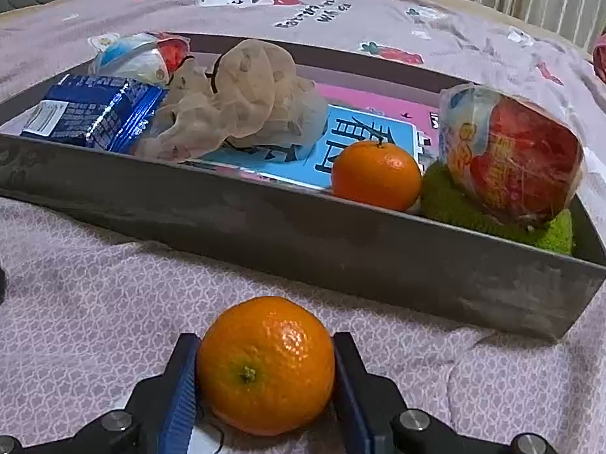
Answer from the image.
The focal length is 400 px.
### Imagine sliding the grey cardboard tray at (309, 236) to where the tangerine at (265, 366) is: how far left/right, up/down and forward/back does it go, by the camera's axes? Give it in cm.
1.4 to the left / 3.3 down / 3.7 back

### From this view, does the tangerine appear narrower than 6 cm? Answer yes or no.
yes

